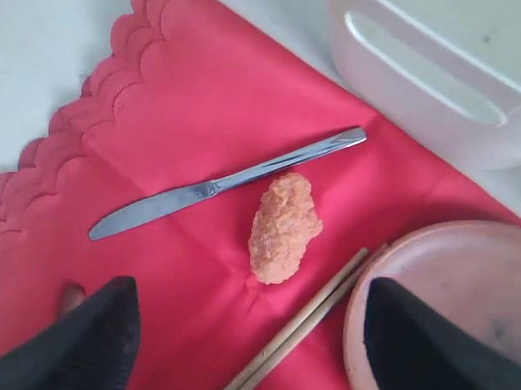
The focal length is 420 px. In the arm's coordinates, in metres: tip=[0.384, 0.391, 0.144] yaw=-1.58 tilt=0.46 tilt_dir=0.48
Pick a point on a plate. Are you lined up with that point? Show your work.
Plate: pixel (465, 268)
Where the gripper would land: (302, 255)
Gap right in the picture: about 0.095 m
Gap up in the picture: about -0.004 m
Picture right, in the arm's axes = (cos(yaw), sin(yaw)) = (cos(-1.58), sin(-1.58)) = (-0.009, -1.000)
Picture up, in the arm's axes = (-sin(yaw), cos(yaw)) = (1.000, -0.009)
Move = gap right * picture right + gap up * picture up = 0.095 * (-0.009, -1.000) + (-0.004) * (1.000, -0.009) = (-0.005, -0.095) m
Goal = tip + move = (0.384, 0.391) + (-0.005, -0.095) = (0.379, 0.296) m
Distance to move = sqrt((-0.005)^2 + (-0.095)^2) = 0.095 m
Lined up (within 0.02 m)? 0.095 >= 0.02, so no
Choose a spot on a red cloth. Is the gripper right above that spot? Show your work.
Red cloth: pixel (196, 99)
Where the gripper would land: (302, 255)
Gap right in the picture: about -0.079 m
Gap up in the picture: about 0.106 m
Picture right, in the arm's axes = (cos(yaw), sin(yaw)) = (cos(-1.58), sin(-1.58)) = (-0.009, -1.000)
Picture up, in the arm's axes = (-sin(yaw), cos(yaw)) = (1.000, -0.009)
Move = gap right * picture right + gap up * picture up = -0.079 * (-0.009, -1.000) + 0.106 * (1.000, -0.009) = (0.107, 0.078) m
Goal = tip + move = (0.384, 0.391) + (0.107, 0.078) = (0.491, 0.469) m
Distance to move = sqrt(0.107^2 + 0.078^2) = 0.132 m
Lined up (within 0.02 m)? 0.132 >= 0.02, so no
